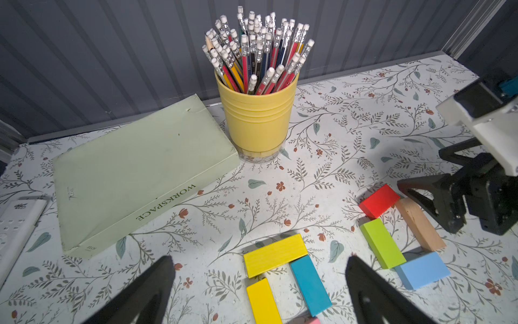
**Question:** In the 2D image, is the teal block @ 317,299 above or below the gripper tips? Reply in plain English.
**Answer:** In the 2D image, the teal block @ 317,299 is below the gripper tips.

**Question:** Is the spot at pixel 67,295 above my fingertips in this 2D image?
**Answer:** Nope.

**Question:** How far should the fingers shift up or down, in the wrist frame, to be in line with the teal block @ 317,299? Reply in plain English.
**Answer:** Just 16.5 cm down.

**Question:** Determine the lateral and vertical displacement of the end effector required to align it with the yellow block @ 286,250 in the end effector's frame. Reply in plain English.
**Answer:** In the gripper's own frame, pointing the fingers straight at the yellow block @ 286,250 calls for a shift of 4.1 cm right and 13.8 cm down.

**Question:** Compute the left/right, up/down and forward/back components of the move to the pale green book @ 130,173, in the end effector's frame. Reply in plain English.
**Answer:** In the gripper's frame, the offset from the fingertips to the pale green book @ 130,173 is 21.1 cm left, 6.4 cm down and 19.6 cm forward.

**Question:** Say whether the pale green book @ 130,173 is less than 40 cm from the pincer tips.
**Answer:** yep

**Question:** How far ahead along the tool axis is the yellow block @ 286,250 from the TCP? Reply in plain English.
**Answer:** The yellow block @ 286,250: 11.7 cm.

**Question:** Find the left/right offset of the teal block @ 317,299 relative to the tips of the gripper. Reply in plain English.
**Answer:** It's 7.5 cm right.

